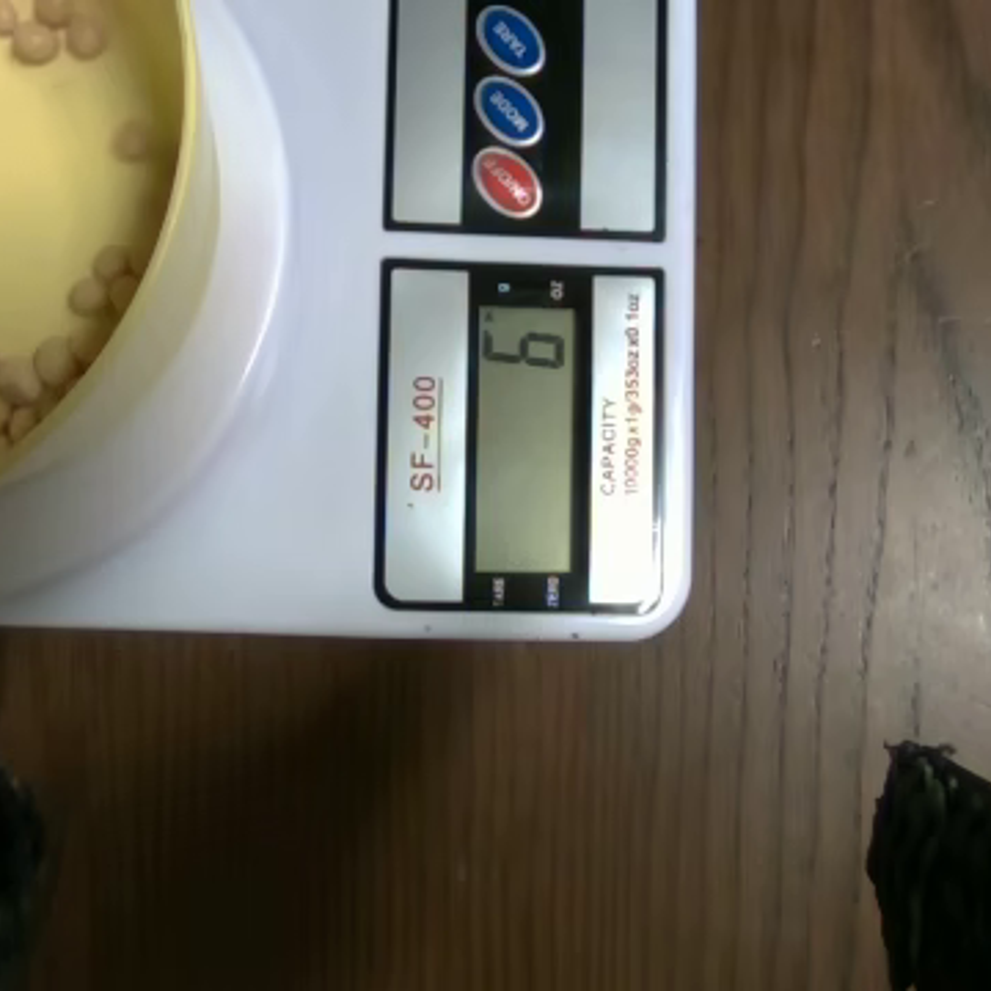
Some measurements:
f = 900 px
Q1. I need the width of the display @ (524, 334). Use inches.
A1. Around 0.7 inches

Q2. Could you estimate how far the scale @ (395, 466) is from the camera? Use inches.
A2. Around 6.8 inches

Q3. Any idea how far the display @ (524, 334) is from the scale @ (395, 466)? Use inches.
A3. Around 1.4 inches

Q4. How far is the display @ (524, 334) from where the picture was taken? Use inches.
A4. Around 6.9 inches

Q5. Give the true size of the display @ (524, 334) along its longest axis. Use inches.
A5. Around 2.0 inches

